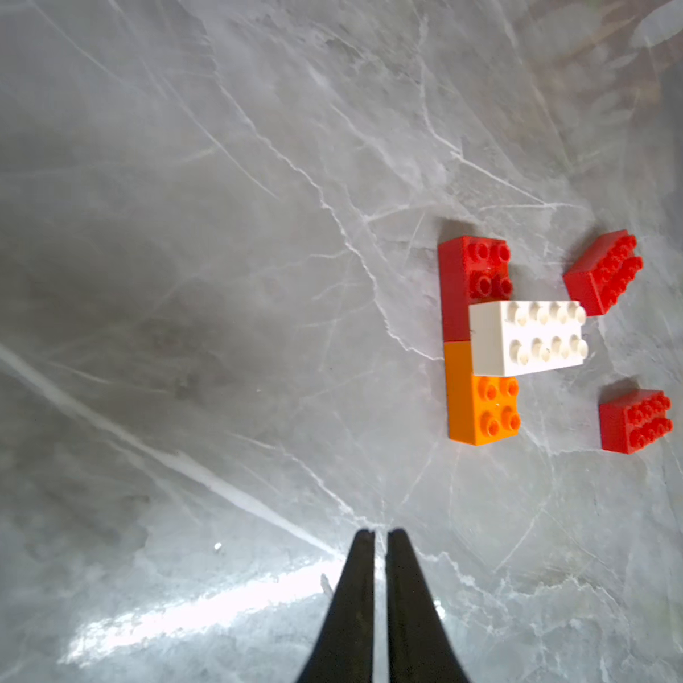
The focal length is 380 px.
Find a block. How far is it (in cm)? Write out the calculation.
Location: (474, 278)
Opposite edges: (440, 290), (512, 285)
Apparent span = √((512 − 440)² + (290 − 285)²) = 72 px
Actual span ≈ 3.7 cm
Depth = focal length × actual span / apparent span = 380 × 3.7 / 72 = 19.5 cm
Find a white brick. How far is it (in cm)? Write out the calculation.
Location: (527, 335)
Opposite edges: (527, 301), (530, 372)
Apparent span = √((530 − 527)² + (372 − 301)²) = 71 px
Actual span ≈ 3.1 cm
Depth = focal length × actual span / apparent span = 380 × 3.1 / 71 = 16.6 cm
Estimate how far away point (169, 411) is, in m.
0.130
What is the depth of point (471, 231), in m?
0.215
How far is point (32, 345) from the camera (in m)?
0.112
